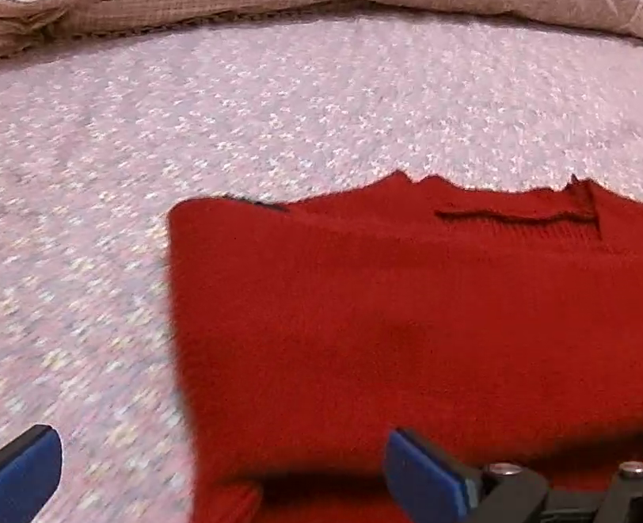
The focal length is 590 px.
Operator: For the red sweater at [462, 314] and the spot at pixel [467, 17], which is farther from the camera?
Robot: The spot at pixel [467, 17], by depth.
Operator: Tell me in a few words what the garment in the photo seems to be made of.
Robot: Knitted fabric, perhaps wool
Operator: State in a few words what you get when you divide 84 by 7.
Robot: It's 12
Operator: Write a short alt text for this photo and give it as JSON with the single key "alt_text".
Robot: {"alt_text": "A red garment lying on a pink floral bedspread, with blue-tipped gripper fingers at the bottom edge"}
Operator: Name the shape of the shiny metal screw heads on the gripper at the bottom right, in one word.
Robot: Round
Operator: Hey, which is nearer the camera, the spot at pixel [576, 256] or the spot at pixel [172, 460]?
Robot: Pretty sure it's the spot at pixel [172, 460].
